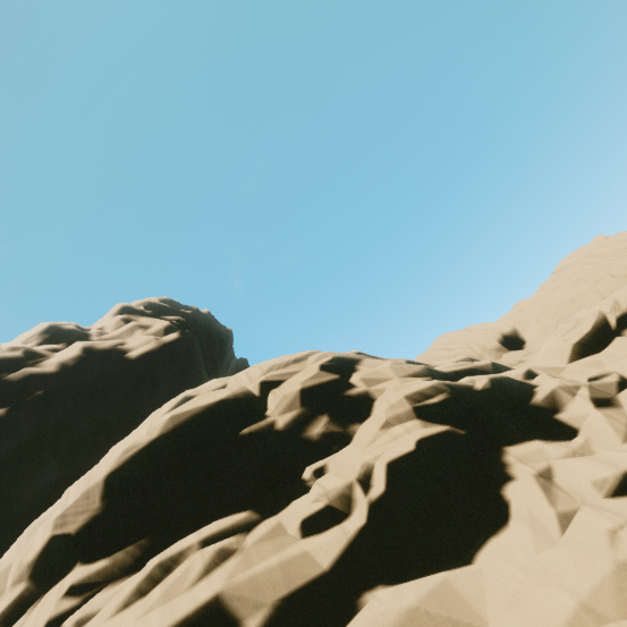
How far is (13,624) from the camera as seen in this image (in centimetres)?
920

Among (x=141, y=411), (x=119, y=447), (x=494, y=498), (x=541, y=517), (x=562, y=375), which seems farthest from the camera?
(x=141, y=411)

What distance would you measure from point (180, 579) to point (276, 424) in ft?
17.7

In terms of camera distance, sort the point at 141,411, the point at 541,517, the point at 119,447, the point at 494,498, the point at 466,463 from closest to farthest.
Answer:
1. the point at 541,517
2. the point at 494,498
3. the point at 466,463
4. the point at 119,447
5. the point at 141,411

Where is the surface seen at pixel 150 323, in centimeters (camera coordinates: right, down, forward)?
(-1633, 113, 3535)

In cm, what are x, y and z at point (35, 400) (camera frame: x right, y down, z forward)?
(-1890, 599, 2371)

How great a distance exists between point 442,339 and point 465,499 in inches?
990

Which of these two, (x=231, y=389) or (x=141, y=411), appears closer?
(x=231, y=389)

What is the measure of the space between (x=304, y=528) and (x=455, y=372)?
9417 millimetres

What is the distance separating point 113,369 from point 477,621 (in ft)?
94.4

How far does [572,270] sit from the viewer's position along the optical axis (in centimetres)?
2630

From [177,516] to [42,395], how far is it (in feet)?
66.3

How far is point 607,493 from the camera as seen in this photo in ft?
29.9

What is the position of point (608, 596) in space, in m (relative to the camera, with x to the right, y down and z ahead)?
(5.59, 5.43, 7.07)

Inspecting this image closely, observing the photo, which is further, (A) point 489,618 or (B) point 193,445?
(B) point 193,445

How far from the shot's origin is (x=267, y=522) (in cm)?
991

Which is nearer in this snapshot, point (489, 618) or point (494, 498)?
point (489, 618)

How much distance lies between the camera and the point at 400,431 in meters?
11.6

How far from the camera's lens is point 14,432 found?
22.3 meters

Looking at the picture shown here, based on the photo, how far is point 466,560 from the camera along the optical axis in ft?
28.7

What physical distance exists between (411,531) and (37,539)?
10.4 m

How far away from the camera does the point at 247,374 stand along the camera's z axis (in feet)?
51.3

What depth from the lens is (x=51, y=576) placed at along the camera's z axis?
9.65 meters
